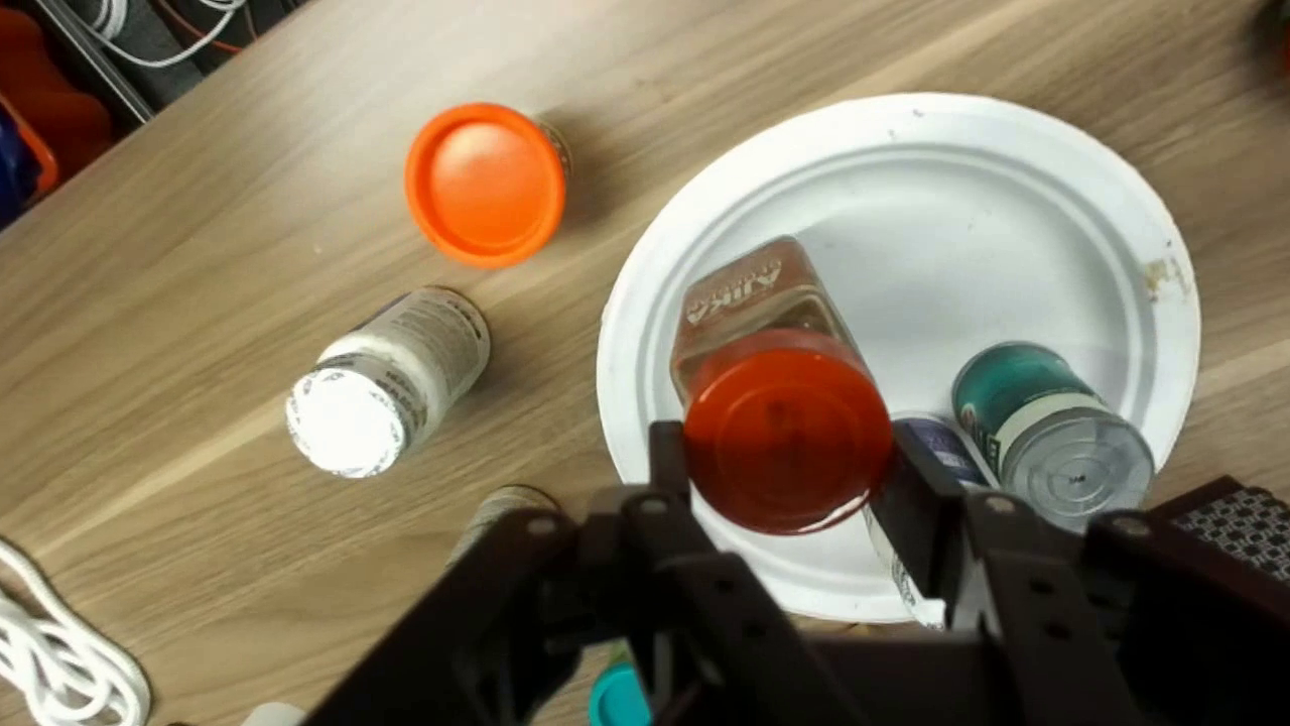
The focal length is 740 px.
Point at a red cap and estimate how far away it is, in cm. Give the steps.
Pixel: (791, 419)
Endpoints: (686, 441), (892, 441)
Span in pixels = 892 - 686 = 206 px
True span ≈ 4.2 cm
Depth = focal length × true span / span in pixels = 740 × 4.2 / 206 = 15.1 cm
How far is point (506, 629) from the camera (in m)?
0.10
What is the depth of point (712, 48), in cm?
26.0
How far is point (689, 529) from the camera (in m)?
0.12
